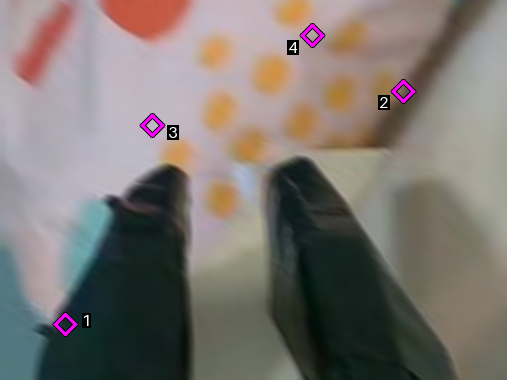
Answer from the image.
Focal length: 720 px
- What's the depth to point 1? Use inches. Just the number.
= 2.9
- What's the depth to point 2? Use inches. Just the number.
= 12.9
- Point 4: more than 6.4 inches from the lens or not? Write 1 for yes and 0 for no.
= 1
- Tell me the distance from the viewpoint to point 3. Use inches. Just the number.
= 11.8
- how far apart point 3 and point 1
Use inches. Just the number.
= 9.1
